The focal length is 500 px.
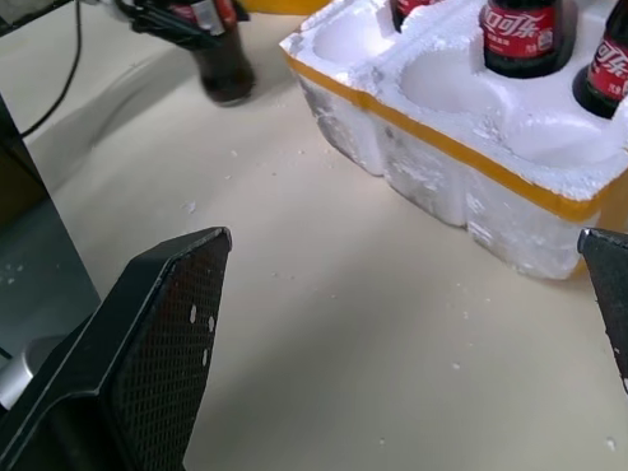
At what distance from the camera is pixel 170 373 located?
7.2cm

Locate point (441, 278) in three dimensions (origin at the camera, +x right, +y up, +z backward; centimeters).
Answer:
(8.7, -2.9, -34.1)

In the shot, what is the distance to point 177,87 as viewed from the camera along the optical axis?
544mm

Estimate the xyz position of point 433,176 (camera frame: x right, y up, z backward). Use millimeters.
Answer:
(76, 38, -316)

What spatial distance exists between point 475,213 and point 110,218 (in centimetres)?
31.5

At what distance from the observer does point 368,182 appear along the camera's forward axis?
40.0cm

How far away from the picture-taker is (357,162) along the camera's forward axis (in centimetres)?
40.3

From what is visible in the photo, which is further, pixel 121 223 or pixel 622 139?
pixel 121 223

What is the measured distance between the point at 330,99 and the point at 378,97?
0.188ft

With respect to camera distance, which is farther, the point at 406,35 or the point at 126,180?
the point at 126,180

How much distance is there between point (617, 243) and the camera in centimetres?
8.8

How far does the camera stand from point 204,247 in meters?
0.090

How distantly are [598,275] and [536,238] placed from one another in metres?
0.193

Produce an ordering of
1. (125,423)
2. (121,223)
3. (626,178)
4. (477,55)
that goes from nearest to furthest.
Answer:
(125,423)
(626,178)
(477,55)
(121,223)

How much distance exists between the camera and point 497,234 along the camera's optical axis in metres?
0.305

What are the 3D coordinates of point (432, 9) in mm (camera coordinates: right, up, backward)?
(84, 160, -343)

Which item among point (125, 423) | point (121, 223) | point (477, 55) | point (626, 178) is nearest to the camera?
point (125, 423)

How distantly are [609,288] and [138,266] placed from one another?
82 millimetres

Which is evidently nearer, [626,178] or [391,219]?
[626,178]

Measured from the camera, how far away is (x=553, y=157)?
27.0 cm

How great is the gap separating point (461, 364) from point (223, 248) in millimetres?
243

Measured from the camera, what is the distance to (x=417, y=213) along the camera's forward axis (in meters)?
0.372

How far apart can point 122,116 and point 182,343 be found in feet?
1.682
